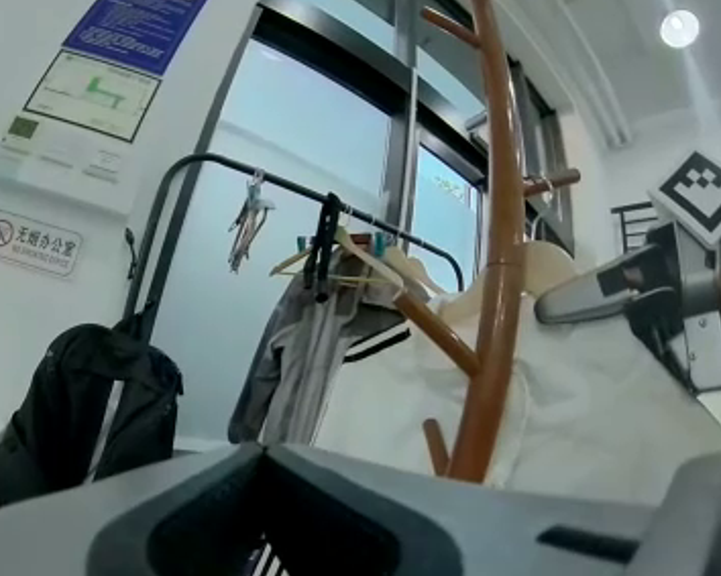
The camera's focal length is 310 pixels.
which one is more distant the point at (192,182) or the point at (235,369)
The point at (235,369)
how far away is the point at (192,78) from the camera in this shot
64.2 centimetres
Estimate the camera's range to the point at (257,359).
90.5 centimetres
Is the point at (214,176) or the point at (90,379) the nearer one?
The point at (90,379)
Where along the depth axis is the point at (180,320), counting from the camera?
87.9 centimetres
What's the as-the-crow-flies distance from the point at (192,78) to the point at (235,369)?
94.0 centimetres
Can you measure the point at (214,176) to the point at (257,359)?
66.3 centimetres
